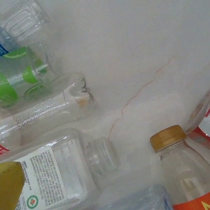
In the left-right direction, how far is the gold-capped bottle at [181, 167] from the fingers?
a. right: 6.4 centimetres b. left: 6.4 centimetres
a. right: 6.4 centimetres
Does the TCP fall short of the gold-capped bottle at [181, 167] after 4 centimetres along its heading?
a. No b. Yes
b. Yes
